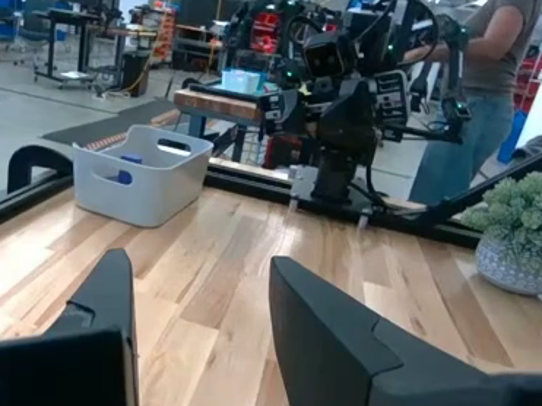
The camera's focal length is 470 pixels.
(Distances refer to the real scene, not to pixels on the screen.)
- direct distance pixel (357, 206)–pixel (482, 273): 19 centimetres.
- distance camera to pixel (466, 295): 59 centimetres.
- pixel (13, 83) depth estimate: 478 centimetres.
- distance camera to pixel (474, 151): 177 centimetres.
